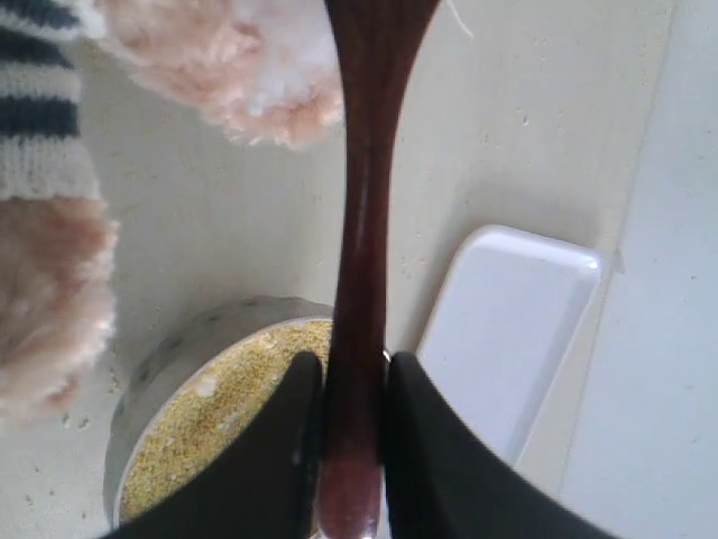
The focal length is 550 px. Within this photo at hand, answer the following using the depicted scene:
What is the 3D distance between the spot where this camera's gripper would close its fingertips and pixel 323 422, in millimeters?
18

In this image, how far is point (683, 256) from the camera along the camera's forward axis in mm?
459

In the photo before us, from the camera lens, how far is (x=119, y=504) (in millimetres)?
204

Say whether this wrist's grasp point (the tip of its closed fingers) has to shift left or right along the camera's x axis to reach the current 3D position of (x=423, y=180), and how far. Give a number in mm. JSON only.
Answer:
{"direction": "right", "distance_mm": 41}

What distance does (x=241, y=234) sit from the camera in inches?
10.55

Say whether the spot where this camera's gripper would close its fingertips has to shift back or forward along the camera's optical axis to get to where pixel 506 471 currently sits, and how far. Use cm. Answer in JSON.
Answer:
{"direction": "back", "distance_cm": 4.4}

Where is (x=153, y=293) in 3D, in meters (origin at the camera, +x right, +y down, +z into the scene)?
(-0.092, 0.021, 0.252)

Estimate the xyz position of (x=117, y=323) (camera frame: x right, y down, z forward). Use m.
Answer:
(-0.106, 0.034, 0.247)

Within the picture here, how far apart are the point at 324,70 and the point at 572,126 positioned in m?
0.31

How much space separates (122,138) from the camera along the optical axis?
221 mm

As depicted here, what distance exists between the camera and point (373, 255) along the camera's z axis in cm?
10.4

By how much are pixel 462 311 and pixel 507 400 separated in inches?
5.41

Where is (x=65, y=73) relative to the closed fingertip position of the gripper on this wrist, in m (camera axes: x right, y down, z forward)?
(-0.065, -0.071, 0.006)

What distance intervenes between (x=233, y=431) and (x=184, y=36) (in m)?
0.20

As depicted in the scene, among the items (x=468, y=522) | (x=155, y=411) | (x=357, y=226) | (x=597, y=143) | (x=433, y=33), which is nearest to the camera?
(x=468, y=522)

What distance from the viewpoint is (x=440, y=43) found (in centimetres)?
30.3

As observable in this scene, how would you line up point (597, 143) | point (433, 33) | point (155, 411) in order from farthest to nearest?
point (597, 143) > point (433, 33) > point (155, 411)

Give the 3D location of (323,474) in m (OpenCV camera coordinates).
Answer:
(-0.006, 0.043, 0.104)

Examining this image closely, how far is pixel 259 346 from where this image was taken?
0.25 meters

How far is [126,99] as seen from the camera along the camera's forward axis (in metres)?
0.22

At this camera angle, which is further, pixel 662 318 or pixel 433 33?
pixel 662 318

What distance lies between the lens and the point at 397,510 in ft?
0.31

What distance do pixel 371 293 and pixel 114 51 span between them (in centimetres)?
8.3

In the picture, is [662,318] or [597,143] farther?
[662,318]

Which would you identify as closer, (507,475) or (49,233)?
(507,475)

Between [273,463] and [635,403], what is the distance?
544 mm

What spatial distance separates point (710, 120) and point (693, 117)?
0.041 feet
